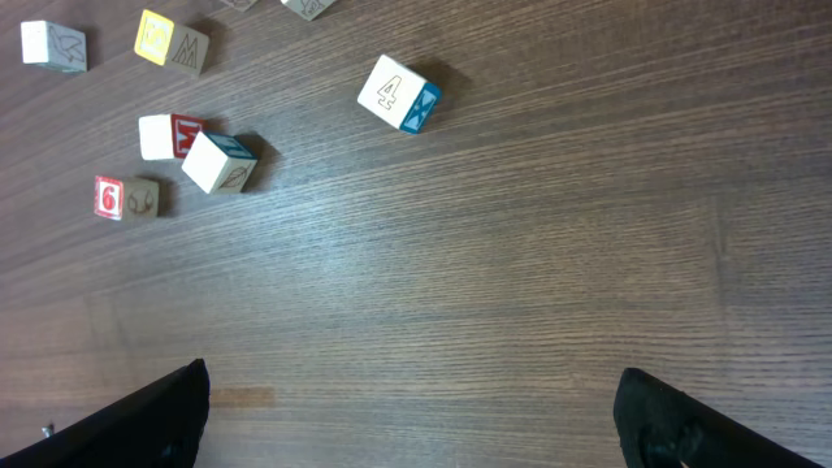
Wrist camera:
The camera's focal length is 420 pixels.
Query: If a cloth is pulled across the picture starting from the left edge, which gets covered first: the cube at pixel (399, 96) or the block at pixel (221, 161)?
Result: the block
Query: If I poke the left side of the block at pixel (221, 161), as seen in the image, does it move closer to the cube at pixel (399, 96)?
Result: yes
